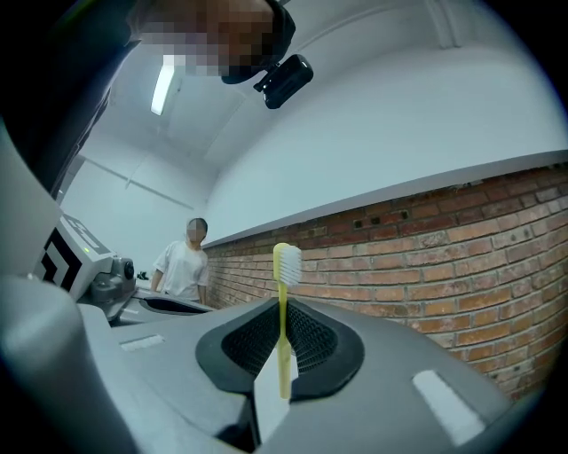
Operator: Of the spot at pixel column 231, row 230 and the spot at pixel column 199, row 203, which sits deeper in the scene? Answer in a sentence.
Robot: The spot at pixel column 199, row 203 is further.
Operator: Of the toothbrush and the spot at pixel column 184, row 218, which is a longer way from the camera? Answer in a sentence.
Robot: It's the spot at pixel column 184, row 218.
Operator: Guess how far the spot at pixel column 338, row 148 is from the lens. Tell me briefly.
Robot: Maybe 22.5 in.
